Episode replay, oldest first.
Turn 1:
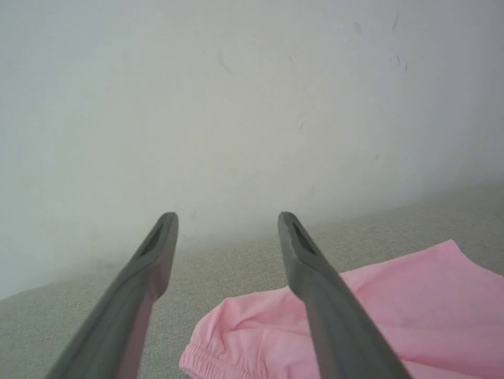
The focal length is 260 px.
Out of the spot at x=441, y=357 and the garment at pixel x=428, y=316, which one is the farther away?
garment at pixel x=428, y=316
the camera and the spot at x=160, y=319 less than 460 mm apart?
yes
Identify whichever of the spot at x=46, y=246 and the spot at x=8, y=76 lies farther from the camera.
spot at x=46, y=246
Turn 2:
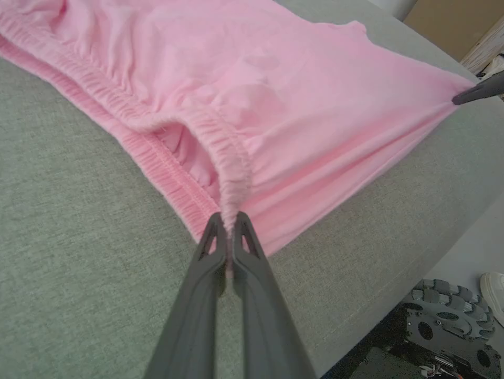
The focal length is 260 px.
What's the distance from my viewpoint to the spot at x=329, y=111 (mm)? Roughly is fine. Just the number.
193
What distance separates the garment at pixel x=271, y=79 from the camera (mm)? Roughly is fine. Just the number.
195
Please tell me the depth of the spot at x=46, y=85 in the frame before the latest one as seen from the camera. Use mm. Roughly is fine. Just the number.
325
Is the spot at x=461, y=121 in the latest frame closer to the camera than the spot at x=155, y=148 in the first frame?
yes
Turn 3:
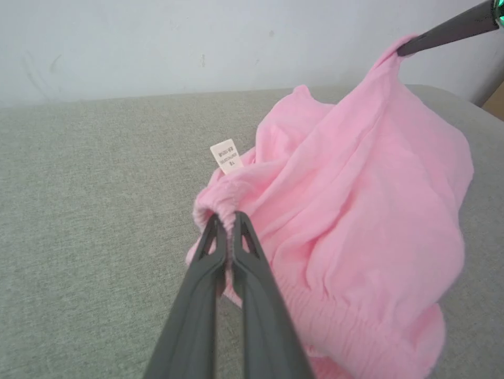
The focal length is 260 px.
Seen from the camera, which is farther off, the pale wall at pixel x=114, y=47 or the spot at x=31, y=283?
pale wall at pixel x=114, y=47
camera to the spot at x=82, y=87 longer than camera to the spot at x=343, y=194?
yes
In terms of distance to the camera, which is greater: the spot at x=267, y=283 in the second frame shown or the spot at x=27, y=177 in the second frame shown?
spot at x=27, y=177 in the second frame shown
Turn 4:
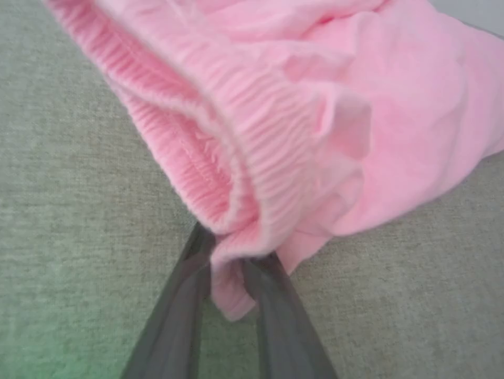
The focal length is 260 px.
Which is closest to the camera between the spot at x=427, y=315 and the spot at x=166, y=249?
spot at x=166, y=249
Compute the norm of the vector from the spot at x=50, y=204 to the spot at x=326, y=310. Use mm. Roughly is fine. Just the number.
102
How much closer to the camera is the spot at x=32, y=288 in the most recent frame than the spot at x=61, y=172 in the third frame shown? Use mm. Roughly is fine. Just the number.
120
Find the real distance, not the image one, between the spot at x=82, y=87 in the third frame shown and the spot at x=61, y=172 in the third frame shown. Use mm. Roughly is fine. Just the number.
287
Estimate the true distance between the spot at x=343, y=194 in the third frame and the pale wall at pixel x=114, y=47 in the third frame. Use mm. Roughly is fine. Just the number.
403
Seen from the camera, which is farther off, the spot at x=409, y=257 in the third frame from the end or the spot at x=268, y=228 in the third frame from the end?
spot at x=409, y=257 in the third frame from the end
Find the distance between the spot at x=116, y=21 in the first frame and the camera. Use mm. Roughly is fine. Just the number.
310
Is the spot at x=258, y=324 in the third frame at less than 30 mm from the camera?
no
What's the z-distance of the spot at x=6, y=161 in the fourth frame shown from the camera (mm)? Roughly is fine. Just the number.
81
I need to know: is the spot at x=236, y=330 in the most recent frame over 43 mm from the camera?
yes
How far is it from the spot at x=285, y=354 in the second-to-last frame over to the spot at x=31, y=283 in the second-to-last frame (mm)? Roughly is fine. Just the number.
151
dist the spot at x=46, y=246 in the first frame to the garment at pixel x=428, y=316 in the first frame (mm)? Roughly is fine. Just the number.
568
